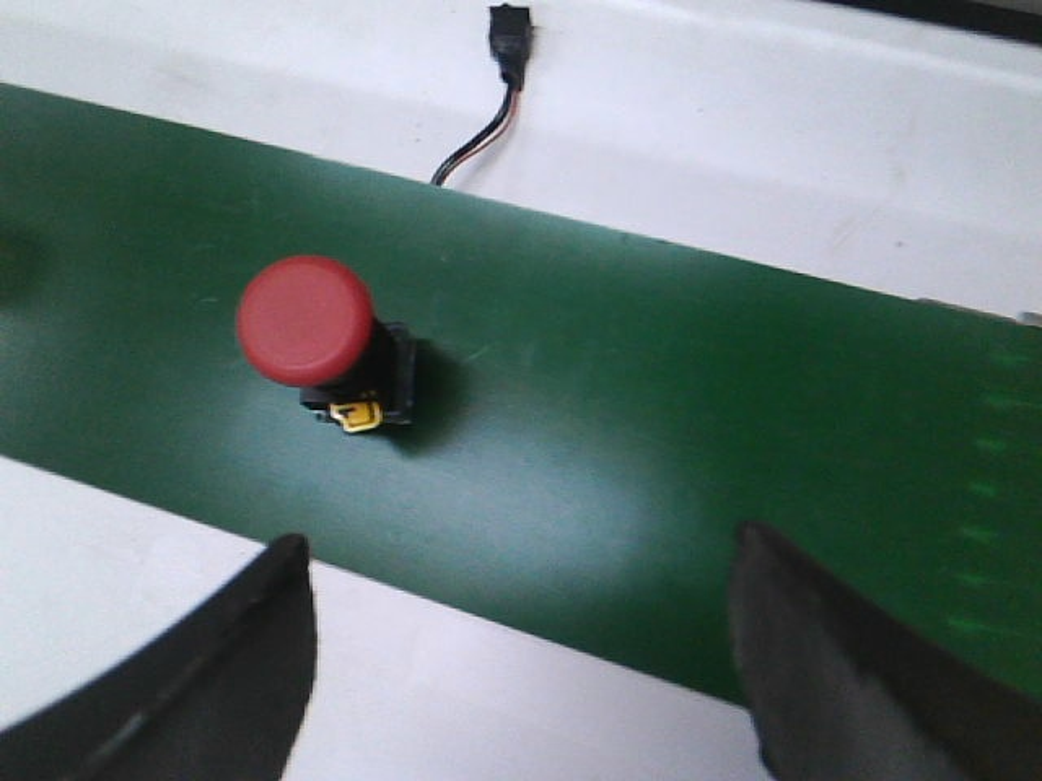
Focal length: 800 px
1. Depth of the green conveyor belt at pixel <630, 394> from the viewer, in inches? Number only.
11.0
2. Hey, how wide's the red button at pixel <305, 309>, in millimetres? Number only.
35
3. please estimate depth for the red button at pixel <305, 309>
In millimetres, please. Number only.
212
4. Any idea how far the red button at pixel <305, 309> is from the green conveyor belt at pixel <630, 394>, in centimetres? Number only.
12.0
